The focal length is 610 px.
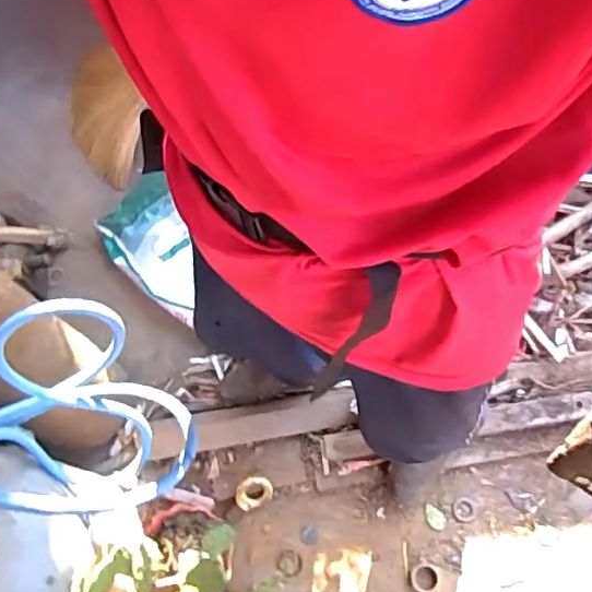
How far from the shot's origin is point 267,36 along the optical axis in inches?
9.32

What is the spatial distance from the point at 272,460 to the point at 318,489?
0.379 feet

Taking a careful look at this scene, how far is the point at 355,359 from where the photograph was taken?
55.7 centimetres

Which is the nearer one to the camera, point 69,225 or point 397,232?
point 397,232

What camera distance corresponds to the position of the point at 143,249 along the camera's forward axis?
1.460 m

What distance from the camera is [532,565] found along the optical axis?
1.231 metres

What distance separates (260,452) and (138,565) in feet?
1.316

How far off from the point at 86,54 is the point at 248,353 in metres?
1.166

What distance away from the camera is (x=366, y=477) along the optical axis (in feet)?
4.258

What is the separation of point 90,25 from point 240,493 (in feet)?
4.362

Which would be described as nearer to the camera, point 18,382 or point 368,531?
point 18,382

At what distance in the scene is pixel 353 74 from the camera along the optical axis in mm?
244

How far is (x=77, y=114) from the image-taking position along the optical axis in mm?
1690

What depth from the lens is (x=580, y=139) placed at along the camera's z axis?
34.7 cm

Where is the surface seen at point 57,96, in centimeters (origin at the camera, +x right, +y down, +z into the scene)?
(-66.0, -55.1, 169.6)

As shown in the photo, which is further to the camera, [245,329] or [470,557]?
[470,557]

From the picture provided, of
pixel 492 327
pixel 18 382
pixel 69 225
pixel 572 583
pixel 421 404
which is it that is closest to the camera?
pixel 492 327

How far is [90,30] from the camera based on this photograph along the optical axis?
1.715 m

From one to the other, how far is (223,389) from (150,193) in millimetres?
522

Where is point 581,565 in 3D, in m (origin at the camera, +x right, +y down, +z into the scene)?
(0.571, 0.538, 1.230)

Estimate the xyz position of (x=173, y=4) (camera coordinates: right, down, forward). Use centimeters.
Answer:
(-5.1, -12.1, 25.4)

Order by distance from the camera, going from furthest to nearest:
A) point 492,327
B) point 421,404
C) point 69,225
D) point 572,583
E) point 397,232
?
point 69,225, point 572,583, point 421,404, point 492,327, point 397,232

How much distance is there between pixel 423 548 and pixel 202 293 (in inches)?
30.74
